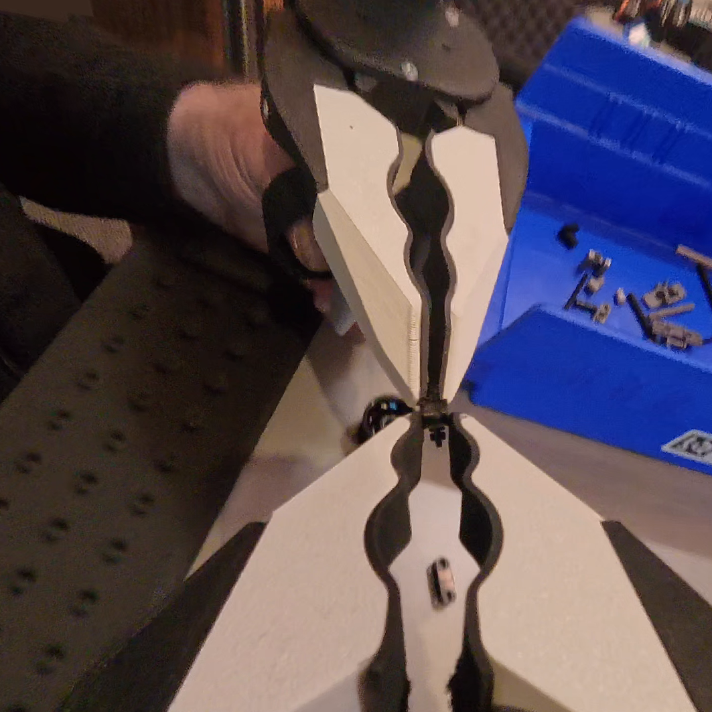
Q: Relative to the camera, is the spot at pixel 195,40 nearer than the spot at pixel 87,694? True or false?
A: false
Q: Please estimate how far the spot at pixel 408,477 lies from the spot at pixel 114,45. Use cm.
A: 30.1 centimetres
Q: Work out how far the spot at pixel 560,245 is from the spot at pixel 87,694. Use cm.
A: 38.6 centimetres
